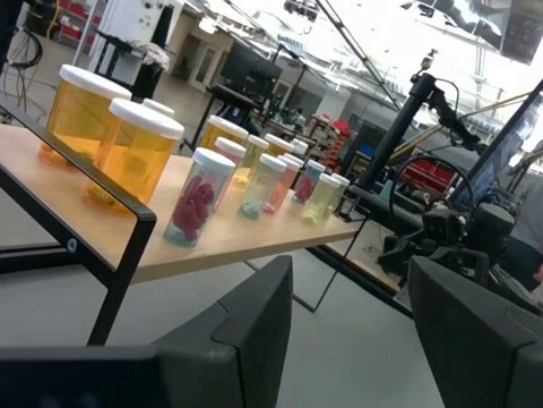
Operator: In which lateral direction, left or right, does the white cap at [136, 113] sit relative to the gripper?
Robot: left
Operator: Please tell me how far I should go up or down in the gripper frame to center on the white cap at [136, 113]. Give it in millimeters.
Robot: 33 mm up
Operator: What is the projected distance from the fingertips to the white cap at [136, 113] along the approach direction? Give it in millimeters.
Robot: 133 mm
